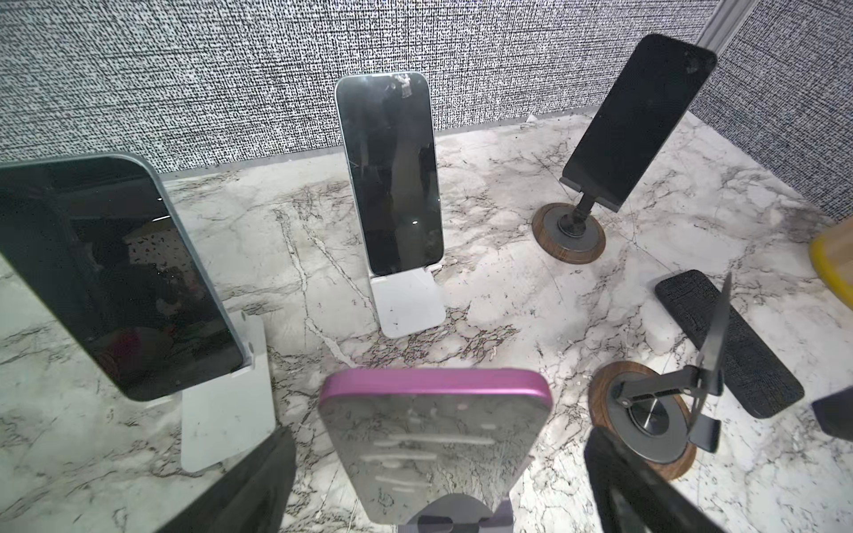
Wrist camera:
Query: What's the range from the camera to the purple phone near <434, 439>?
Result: 9.7 cm or so.
